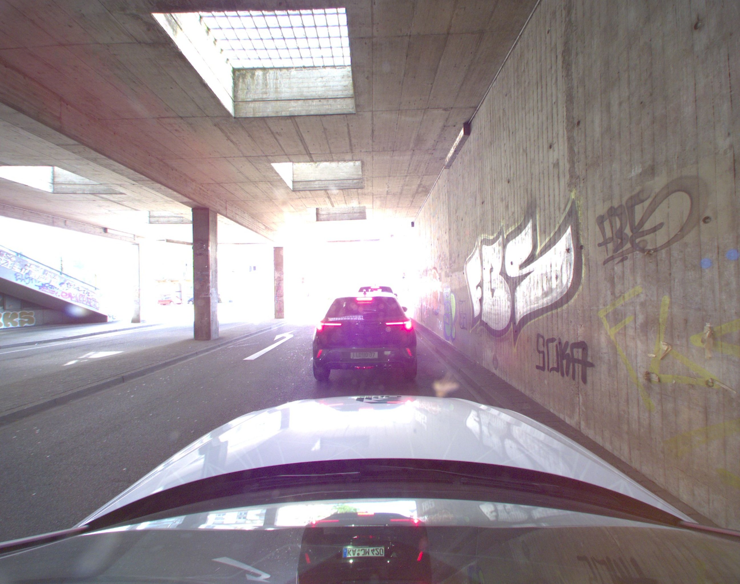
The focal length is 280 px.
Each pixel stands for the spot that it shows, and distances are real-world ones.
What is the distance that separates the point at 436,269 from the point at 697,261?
7.17 metres

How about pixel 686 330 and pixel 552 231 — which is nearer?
pixel 686 330

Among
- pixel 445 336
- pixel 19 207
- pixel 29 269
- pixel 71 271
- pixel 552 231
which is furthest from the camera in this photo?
pixel 71 271

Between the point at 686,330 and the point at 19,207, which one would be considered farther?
the point at 19,207

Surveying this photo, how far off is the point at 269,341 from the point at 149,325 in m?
10.9

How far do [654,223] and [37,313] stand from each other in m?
22.4

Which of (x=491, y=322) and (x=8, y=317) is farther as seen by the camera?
(x=8, y=317)

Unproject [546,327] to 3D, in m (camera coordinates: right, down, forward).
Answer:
(2.04, 0.44, 3.30)

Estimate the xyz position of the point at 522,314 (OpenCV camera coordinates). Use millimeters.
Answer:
(2034, 327, 3811)

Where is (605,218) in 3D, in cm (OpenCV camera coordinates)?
(202, -62, 243)

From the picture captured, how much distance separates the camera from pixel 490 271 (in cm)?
482

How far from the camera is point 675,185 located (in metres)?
1.87

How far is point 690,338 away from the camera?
1791 mm

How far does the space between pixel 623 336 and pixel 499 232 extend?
253cm

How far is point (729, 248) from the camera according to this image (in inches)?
62.6

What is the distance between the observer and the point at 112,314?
15.8 m

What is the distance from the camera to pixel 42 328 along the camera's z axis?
1306cm

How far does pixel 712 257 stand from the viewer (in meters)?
1.68

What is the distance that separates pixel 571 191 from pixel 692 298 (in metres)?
1.50

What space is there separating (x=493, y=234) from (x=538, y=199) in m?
1.30

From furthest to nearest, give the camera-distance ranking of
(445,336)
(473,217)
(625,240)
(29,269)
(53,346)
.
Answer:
(29,269) > (53,346) > (445,336) > (473,217) > (625,240)

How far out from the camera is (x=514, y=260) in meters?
4.03

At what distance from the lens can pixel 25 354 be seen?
7568 mm
